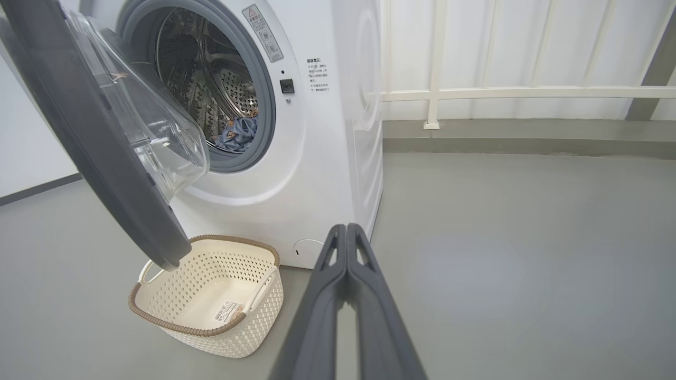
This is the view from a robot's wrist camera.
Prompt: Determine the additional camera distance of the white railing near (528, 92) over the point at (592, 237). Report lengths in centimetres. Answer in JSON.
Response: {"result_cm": 38.7}

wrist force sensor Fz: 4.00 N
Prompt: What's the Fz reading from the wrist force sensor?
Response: The wrist force sensor reads 4.00 N on Fz.

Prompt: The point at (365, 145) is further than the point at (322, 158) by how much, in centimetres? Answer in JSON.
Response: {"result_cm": 10.1}

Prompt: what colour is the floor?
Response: The floor is grey.

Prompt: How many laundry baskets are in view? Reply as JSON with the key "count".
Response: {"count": 1}

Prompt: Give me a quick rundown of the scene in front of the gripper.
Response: A white front-loading washing machine stands on a grey floor with its door open and some blue fabric inside the drum. A cream perforated basket sits on the floor in front of it. A white railing runs along the back on the right.

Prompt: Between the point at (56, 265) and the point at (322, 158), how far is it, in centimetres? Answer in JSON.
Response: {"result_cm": 99.6}

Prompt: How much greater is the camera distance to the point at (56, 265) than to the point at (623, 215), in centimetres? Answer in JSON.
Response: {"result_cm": 12.2}

